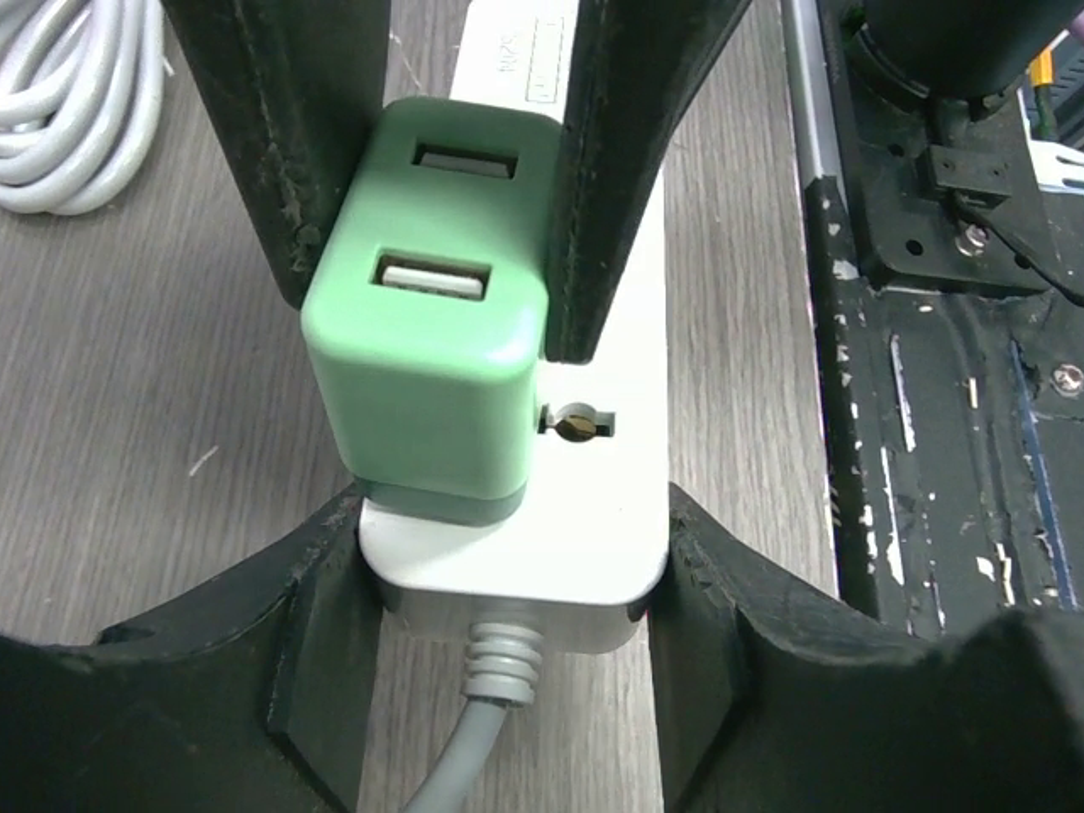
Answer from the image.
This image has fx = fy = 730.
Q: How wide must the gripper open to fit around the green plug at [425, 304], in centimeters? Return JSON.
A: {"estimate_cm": 2.5}
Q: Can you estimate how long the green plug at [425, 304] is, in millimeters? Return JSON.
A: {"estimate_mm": 57}
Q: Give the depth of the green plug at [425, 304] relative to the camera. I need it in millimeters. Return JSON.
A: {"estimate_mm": 77}
